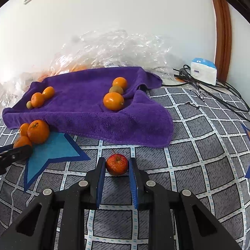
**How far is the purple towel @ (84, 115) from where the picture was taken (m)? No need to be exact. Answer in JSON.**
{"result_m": 0.15}

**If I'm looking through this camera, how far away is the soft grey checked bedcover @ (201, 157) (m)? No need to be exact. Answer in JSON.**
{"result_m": 0.12}

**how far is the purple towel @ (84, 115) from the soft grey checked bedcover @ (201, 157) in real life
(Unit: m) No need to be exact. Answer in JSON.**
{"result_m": 0.16}

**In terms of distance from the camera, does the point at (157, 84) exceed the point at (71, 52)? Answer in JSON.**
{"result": false}

